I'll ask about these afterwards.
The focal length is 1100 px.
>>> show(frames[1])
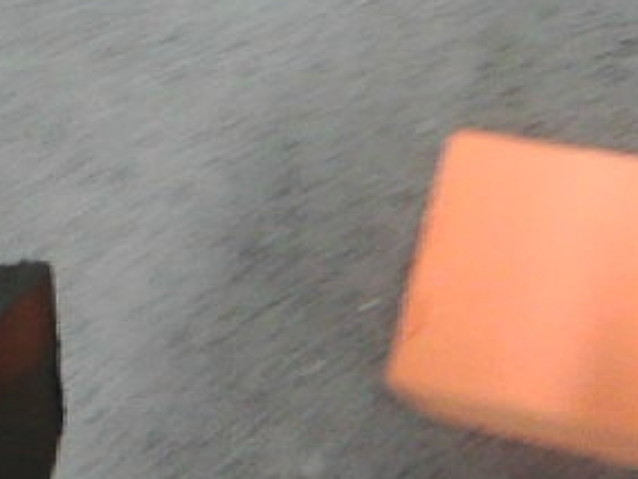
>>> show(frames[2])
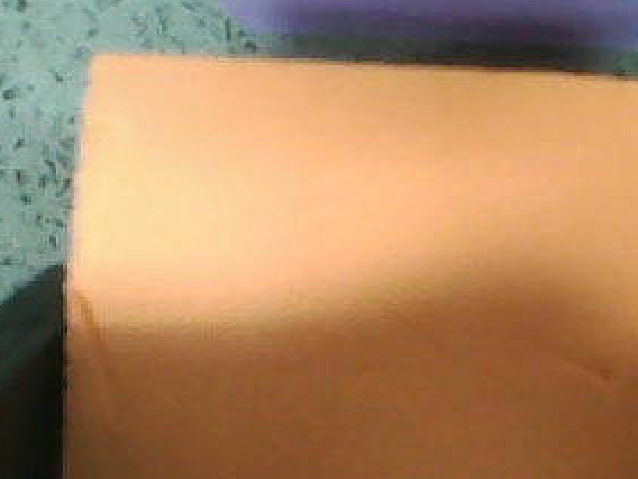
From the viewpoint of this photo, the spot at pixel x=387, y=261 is 10 centimetres away.
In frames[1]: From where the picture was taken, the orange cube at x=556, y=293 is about 24 centimetres away.
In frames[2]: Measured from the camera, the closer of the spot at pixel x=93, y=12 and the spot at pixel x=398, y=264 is the spot at pixel x=398, y=264.
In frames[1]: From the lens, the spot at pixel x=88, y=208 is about 36 centimetres away.
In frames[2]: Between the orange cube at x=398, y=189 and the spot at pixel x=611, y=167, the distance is 2 centimetres.
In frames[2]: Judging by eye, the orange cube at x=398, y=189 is 10 centimetres from the camera.
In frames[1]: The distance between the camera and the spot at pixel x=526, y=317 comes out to 24 centimetres.
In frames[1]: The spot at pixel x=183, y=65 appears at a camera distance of 37 centimetres.
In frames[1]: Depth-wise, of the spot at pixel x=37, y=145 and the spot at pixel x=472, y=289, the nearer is the spot at pixel x=472, y=289.
